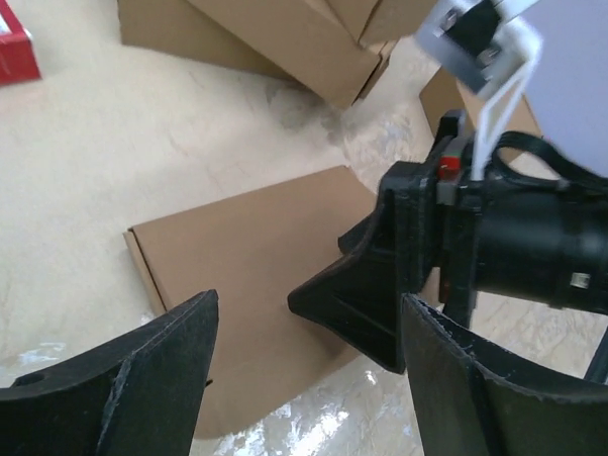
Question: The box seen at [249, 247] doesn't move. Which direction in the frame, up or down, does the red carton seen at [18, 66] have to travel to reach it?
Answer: down

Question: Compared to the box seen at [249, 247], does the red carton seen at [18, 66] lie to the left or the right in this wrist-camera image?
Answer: left

